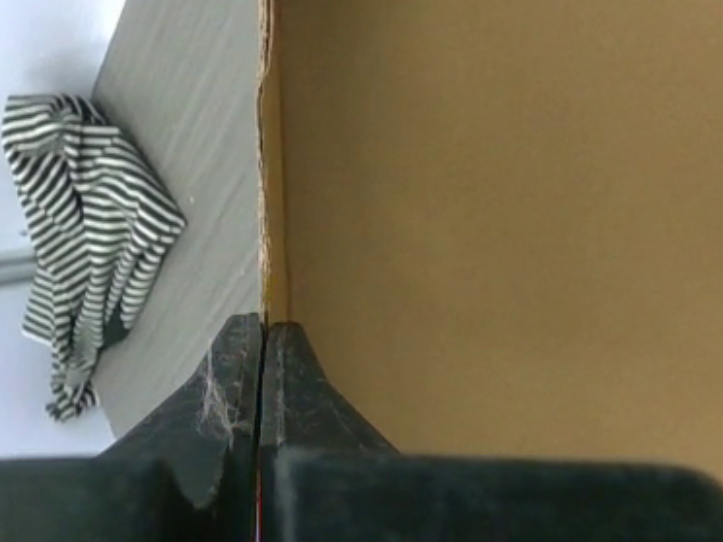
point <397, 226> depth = 8.8 inches.
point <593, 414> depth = 10.1 inches.
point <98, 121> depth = 22.8 inches.
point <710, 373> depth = 10.5 inches.
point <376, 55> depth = 8.4 inches.
